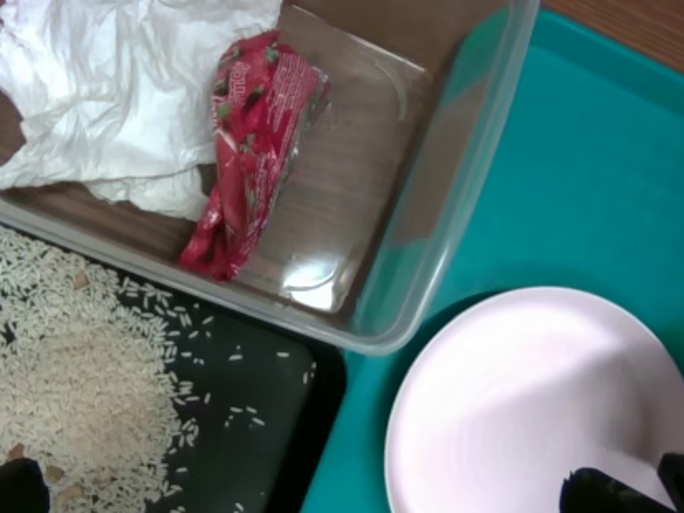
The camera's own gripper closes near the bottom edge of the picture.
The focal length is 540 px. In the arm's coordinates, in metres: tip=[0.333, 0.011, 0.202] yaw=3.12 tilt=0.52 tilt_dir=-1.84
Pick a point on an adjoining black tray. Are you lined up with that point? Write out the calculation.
Adjoining black tray: pixel (250, 464)
Spot straight below the gripper: (254, 375)
Offset right in the image ≈ -0.002 m
Offset up in the image ≈ -0.049 m
Image right, in the arm's axes = (cos(yaw), sin(yaw)) = (cos(3.12), sin(3.12)) = (-1.000, 0.022)
Image up, in the arm's axes = (-sin(yaw), cos(yaw)) = (-0.022, -1.000)
Move = offset right × image right + offset up × image up = -0.002 × (-1.000, 0.022) + (-0.049) × (-0.022, -1.000) = (0.003, 0.049) m
New position = tip + move = (0.333, 0.011) + (0.003, 0.049) = (0.336, 0.060) m
Length of the move = √(0.003² + 0.049²) = 0.049 m
Lined up (within 0.02 m)? 0.049 ≥ 0.02, so no
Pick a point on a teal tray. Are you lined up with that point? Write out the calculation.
Teal tray: pixel (656, 206)
Spot straight below the gripper: (254, 375)
Offset right in the image ≈ 0.247 m
Offset up in the image ≈ 0.103 m
Image right, in the arm's axes = (cos(yaw), sin(yaw)) = (cos(3.12), sin(3.12)) = (-1.000, 0.022)
Image up, in the arm's axes = (-sin(yaw), cos(yaw)) = (-0.022, -1.000)
Move = offset right × image right + offset up × image up = 0.247 × (-1.000, 0.022) + 0.103 × (-0.022, -1.000) = (-0.249, -0.098) m
New position = tip + move = (0.333, 0.011) + (-0.249, -0.098) = (0.084, -0.087) m
Length of the move = √((-0.249)² + (-0.098)²) = 0.268 m
Lined up (within 0.02 m)? 0.268 ≥ 0.02, so no
